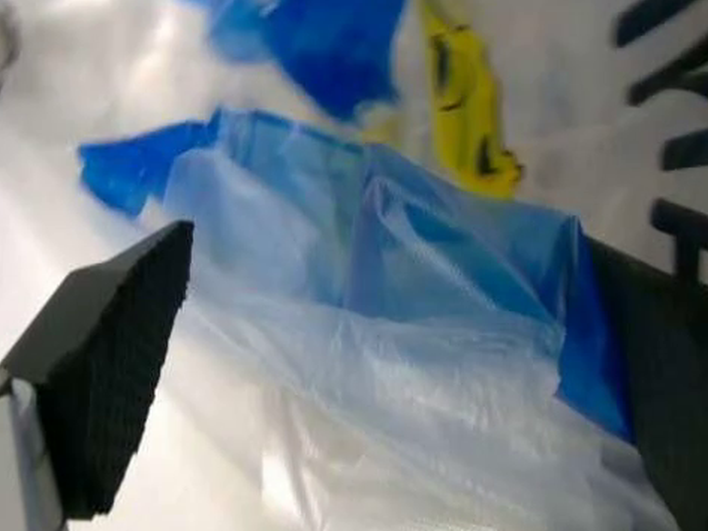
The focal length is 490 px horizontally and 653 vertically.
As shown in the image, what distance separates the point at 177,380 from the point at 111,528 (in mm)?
65

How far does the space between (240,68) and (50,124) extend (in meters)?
0.103

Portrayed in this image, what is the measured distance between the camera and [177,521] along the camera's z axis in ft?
0.864

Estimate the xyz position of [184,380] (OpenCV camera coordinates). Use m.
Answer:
(-0.096, 0.049, 0.273)

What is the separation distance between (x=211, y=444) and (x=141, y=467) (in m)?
0.038

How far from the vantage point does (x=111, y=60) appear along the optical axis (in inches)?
10.31

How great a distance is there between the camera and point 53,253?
0.247 meters

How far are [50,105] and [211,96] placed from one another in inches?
3.35

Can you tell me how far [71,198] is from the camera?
0.244 meters

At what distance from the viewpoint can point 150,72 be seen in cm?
27.0

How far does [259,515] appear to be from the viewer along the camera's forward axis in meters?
0.285

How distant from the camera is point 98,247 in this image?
0.253 metres

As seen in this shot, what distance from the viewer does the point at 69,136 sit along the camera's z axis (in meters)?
0.246

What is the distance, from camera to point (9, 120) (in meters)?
0.230

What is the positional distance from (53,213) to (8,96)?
1.90 inches

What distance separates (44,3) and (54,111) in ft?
0.178

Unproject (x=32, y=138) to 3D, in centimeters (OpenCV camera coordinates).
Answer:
(-16.3, -4.8, 23.3)

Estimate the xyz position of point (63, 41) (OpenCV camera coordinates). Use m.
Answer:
(-0.158, -0.092, 0.251)
